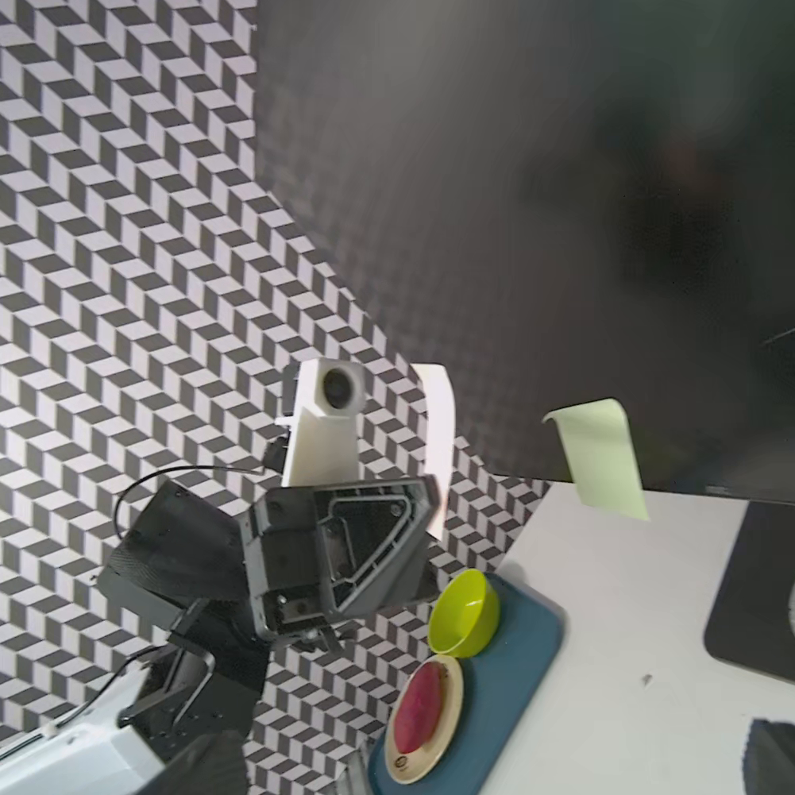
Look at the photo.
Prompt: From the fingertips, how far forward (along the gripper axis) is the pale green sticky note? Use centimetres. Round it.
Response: around 22 centimeters

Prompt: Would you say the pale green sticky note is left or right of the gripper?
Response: right

